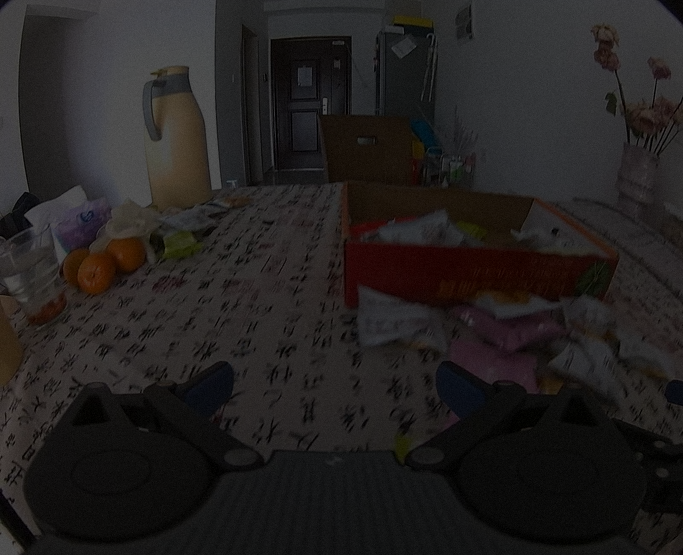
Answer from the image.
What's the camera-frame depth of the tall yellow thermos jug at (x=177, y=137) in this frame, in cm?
52.3
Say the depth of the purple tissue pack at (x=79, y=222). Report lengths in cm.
34.6
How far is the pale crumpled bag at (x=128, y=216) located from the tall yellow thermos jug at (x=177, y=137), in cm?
23.1
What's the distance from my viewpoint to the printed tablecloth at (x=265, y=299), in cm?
31.5
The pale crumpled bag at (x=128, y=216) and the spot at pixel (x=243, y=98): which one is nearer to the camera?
pale crumpled bag at (x=128, y=216)
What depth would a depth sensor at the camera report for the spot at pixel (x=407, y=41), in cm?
232.8
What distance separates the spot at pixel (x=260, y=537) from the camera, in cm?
3.7
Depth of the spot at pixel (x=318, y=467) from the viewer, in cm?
5.6
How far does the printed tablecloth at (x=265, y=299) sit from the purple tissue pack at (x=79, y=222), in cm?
32.1
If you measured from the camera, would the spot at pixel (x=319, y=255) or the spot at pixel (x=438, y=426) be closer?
spot at pixel (x=438, y=426)
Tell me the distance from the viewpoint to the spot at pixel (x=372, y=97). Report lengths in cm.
407.6
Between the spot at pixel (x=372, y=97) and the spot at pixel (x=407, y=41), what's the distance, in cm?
180.8
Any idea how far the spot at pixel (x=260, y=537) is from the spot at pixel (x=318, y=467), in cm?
2.1
